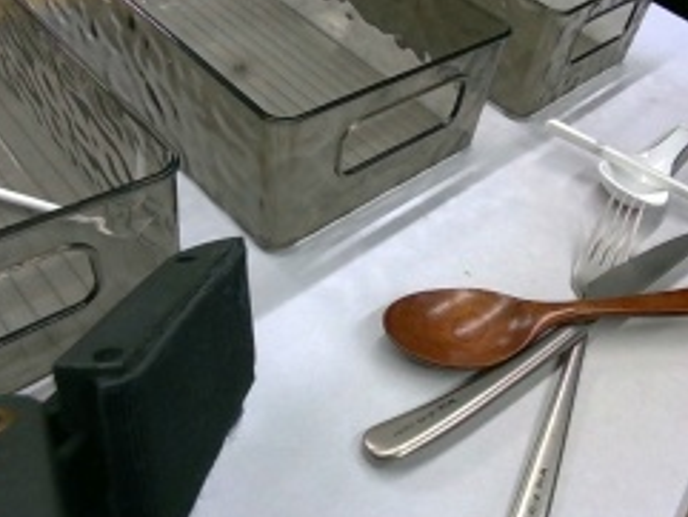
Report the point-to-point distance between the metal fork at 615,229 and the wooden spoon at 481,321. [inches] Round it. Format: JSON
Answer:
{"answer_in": 5}
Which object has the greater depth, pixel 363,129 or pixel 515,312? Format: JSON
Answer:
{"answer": "pixel 363,129"}
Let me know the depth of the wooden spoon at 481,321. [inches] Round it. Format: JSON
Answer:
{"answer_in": 10}
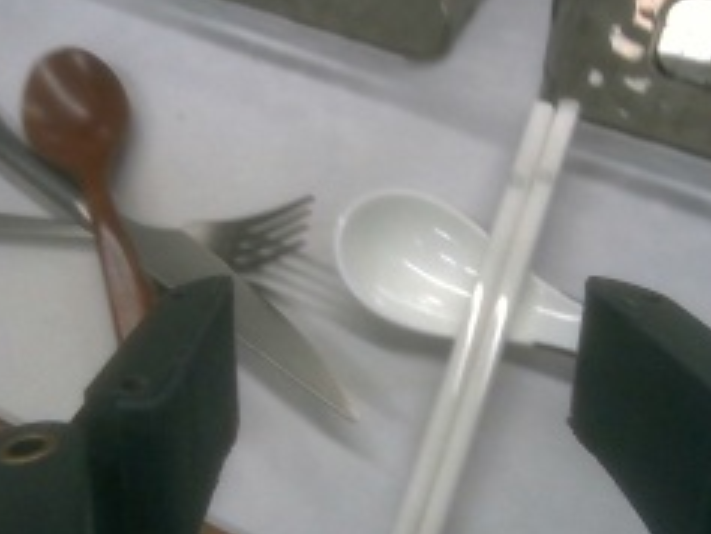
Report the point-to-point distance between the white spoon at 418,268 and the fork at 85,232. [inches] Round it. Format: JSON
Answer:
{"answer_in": 5}
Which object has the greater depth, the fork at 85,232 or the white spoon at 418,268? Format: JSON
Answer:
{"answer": "fork"}
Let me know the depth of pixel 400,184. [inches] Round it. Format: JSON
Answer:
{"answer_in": 9}
